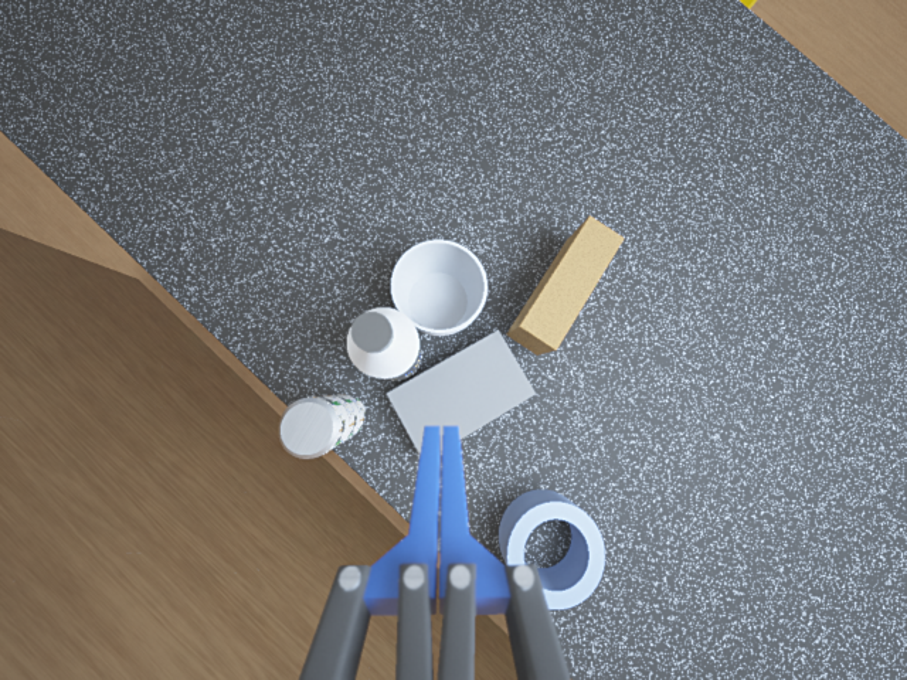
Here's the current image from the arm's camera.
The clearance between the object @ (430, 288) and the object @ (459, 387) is 2.4 cm.
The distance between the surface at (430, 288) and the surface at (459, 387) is 13.9 cm.
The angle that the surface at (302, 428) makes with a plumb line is 90°.
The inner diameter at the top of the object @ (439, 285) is 10.2 cm.
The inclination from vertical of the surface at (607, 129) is 90°.
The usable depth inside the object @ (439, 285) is 6.9 cm.
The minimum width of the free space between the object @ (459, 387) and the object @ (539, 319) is 1.4 cm.
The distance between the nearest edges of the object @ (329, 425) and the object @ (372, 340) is 4.1 cm.
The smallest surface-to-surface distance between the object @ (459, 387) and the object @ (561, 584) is 10.4 cm.
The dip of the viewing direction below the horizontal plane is 81°.
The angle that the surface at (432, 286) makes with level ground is 0°.
